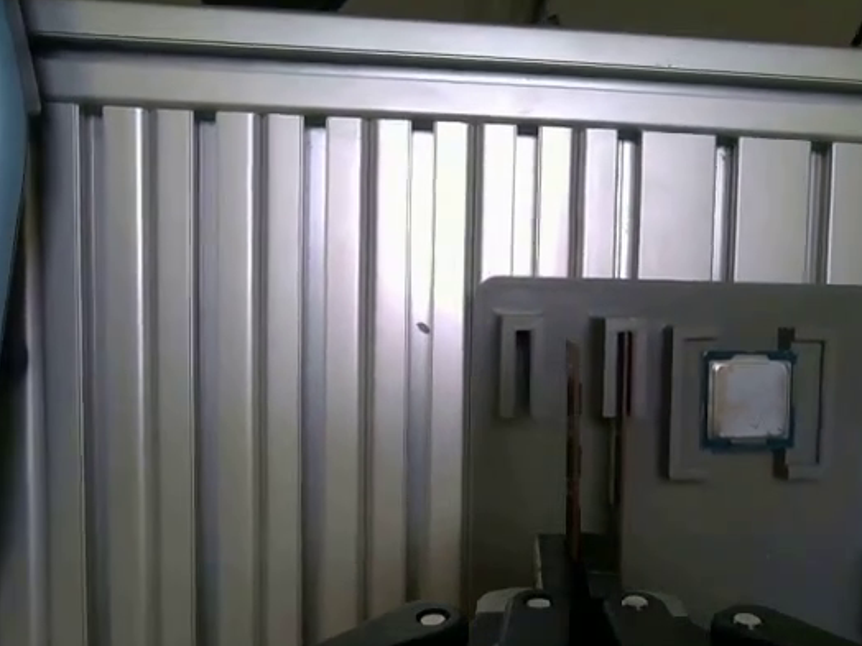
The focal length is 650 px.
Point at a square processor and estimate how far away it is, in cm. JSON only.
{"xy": [749, 408], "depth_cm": 24.2}
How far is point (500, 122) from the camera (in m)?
0.25
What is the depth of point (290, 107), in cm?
24.0
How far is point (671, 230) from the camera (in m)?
0.25
